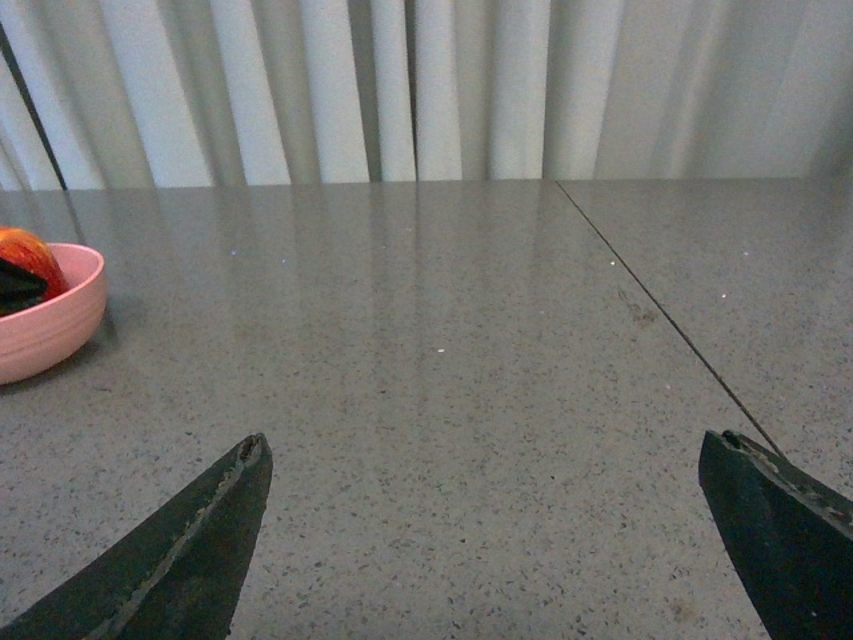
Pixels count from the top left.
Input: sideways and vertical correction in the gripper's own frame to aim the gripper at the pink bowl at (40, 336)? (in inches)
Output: 8.9 in left; 3.3 in down
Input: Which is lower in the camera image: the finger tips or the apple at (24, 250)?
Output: the finger tips
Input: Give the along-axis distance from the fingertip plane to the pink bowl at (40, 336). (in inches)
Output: 7.0 in
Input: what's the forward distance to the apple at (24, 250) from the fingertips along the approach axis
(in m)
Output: 0.234 m
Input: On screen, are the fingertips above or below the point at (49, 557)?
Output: above
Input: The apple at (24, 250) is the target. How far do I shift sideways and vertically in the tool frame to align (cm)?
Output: 26.2 cm left; 5.4 cm down
